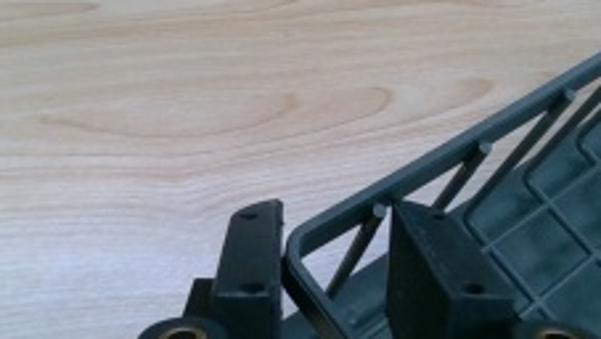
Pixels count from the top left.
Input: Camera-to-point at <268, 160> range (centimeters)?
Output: 22.3 cm.
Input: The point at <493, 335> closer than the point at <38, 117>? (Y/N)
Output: Y.
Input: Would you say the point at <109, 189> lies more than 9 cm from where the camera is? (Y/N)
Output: Y.
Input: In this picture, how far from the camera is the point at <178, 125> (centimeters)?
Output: 22.4 cm.
